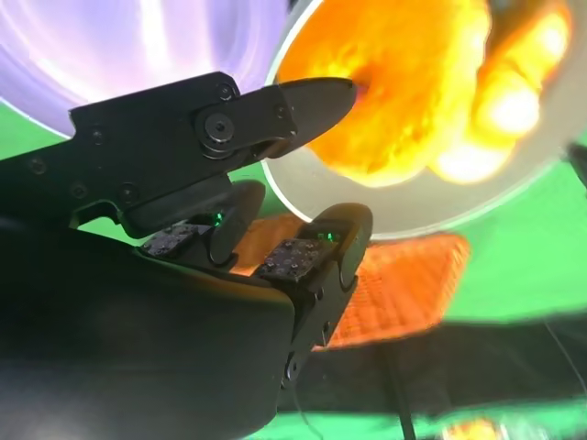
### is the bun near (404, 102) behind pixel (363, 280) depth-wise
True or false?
false

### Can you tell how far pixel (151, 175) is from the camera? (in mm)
71

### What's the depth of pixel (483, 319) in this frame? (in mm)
630

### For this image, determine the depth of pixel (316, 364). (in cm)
85.5

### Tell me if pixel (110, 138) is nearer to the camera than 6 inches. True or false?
true

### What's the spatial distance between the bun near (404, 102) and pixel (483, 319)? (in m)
0.585

